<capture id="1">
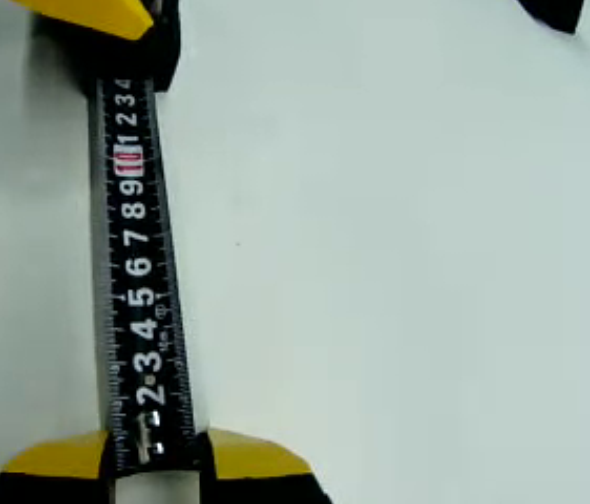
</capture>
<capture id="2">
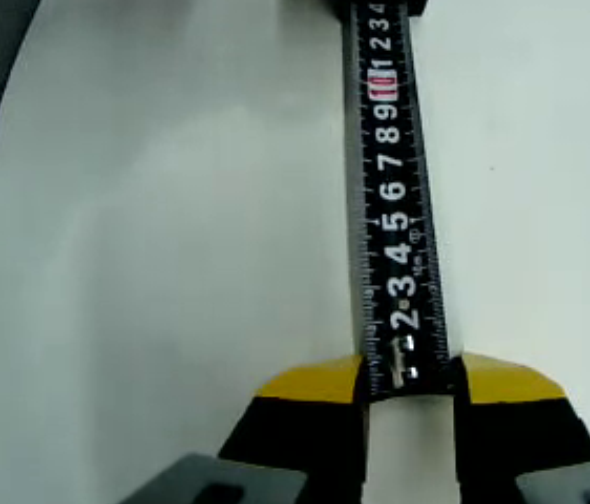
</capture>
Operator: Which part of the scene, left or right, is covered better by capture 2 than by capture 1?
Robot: Left.
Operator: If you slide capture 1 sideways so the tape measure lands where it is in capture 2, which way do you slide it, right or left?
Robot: Right.
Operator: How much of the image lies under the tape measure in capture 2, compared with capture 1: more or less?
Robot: More.
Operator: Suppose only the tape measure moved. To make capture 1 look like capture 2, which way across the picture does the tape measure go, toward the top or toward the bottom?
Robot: Toward the top.
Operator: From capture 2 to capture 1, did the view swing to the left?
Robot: No.
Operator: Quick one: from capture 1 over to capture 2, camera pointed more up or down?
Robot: Down.
